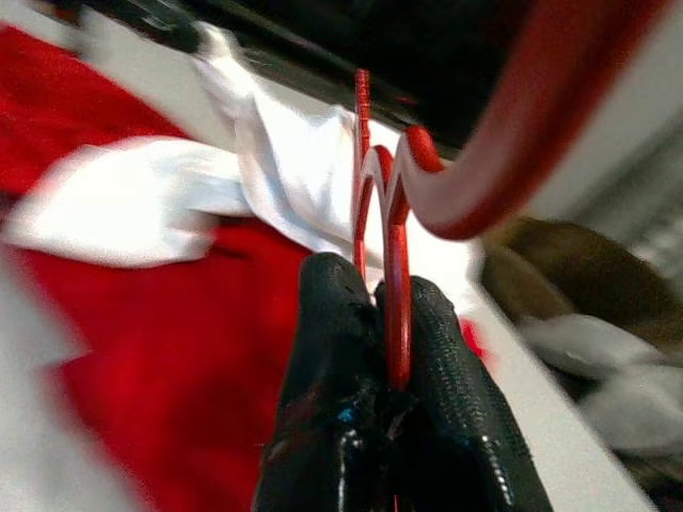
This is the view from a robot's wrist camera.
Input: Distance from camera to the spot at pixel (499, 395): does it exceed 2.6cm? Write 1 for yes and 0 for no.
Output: 1
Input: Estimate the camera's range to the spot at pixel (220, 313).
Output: Approx. 20.5cm
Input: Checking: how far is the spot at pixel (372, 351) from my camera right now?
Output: Approx. 6.4cm
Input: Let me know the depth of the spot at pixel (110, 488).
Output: Approx. 19.1cm
